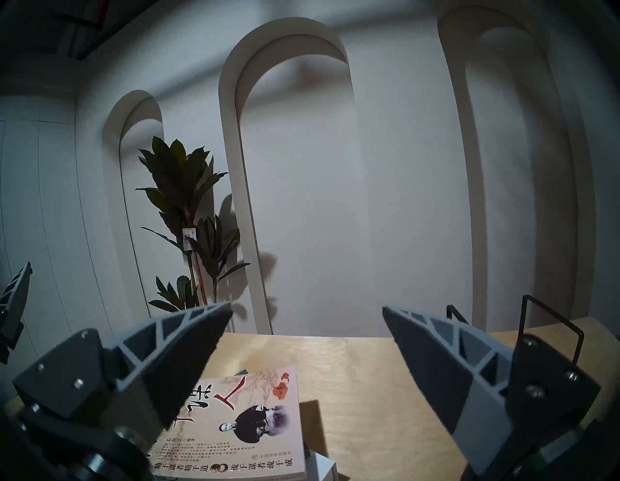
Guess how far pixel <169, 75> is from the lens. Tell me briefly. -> About 1.42 meters from the camera.
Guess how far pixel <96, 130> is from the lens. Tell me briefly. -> About 1.71 meters from the camera.
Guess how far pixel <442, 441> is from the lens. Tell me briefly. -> About 0.23 meters from the camera.
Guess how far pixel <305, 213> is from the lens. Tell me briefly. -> About 1.52 meters from the camera.
